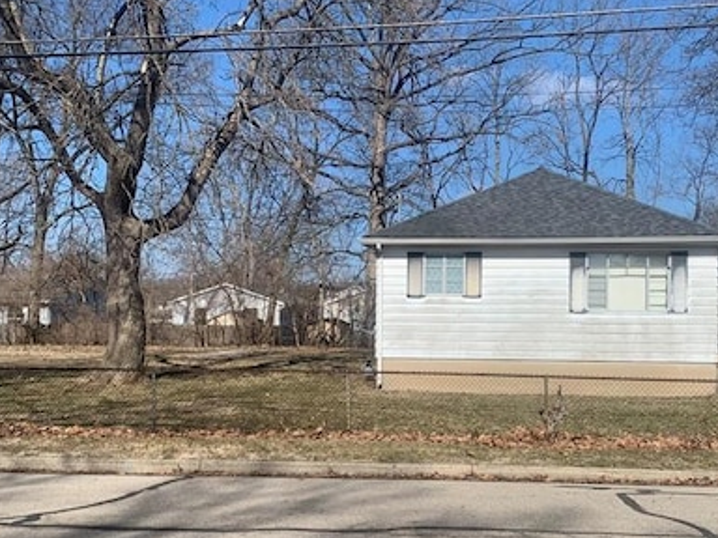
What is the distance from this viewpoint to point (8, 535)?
7.06m

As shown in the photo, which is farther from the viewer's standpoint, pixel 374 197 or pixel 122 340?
pixel 374 197

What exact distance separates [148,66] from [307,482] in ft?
36.1

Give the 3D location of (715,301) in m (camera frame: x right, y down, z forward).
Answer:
(8.35, 0.75, 19.15)

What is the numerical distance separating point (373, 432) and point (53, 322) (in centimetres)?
4210

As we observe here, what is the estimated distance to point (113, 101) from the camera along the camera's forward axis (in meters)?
18.2

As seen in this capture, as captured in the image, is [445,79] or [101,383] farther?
[445,79]

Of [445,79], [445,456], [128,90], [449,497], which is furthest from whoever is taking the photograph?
[445,79]

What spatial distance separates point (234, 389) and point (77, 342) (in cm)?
2971

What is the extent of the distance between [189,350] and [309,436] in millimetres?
27927

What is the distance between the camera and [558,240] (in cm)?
1971

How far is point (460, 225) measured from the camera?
21.0m

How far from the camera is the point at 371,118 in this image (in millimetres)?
33388

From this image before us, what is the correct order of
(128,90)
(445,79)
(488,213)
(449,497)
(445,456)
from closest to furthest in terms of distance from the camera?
(449,497) → (445,456) → (128,90) → (488,213) → (445,79)

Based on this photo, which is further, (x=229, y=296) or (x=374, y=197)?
(x=229, y=296)

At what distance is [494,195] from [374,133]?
1148 centimetres

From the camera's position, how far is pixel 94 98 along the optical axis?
58.5 ft

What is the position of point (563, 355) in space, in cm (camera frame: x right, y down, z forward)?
(492, 208, 1987)

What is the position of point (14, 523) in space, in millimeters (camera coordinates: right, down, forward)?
(-2983, 2222, 7476)

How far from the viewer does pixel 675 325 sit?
63.6 feet

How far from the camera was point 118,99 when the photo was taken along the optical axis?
18.7 m

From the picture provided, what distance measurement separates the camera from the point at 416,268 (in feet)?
68.3

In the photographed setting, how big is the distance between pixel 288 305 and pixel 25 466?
34.7 meters
